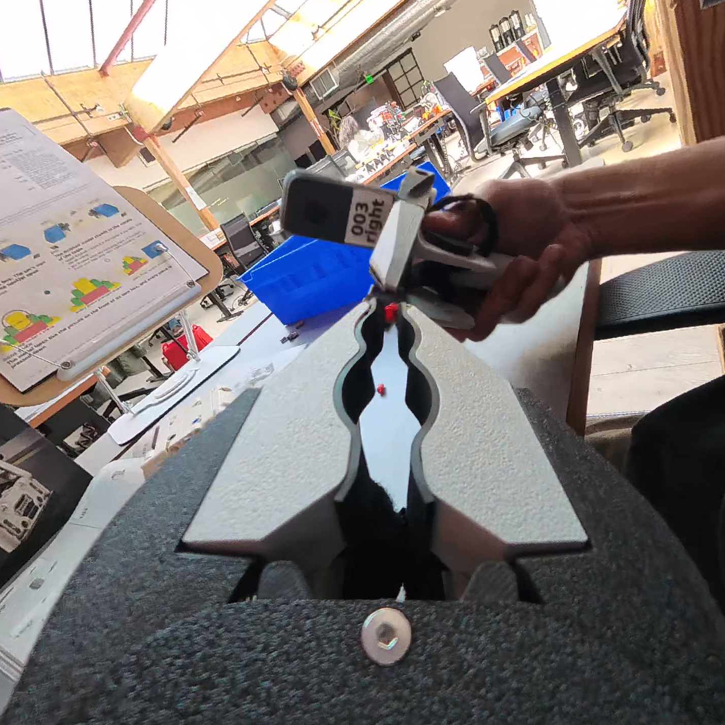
what depth is pixel (x=319, y=164) at
Use meters. Reply in plain English. Depth: 4.306 m.
how much deeper in the frame is pixel (x=655, y=64) than pixel (x=588, y=539)
Use meters. Reply in plain English. Estimated 2.853 m.
How far does pixel (x=194, y=507) lie from the point of view of this shot in meters? Reply in plain English. 0.072 m from the camera.
Depth of pixel (x=476, y=486) from the viewer in meters? Reply in plain English. 0.072 m or so.
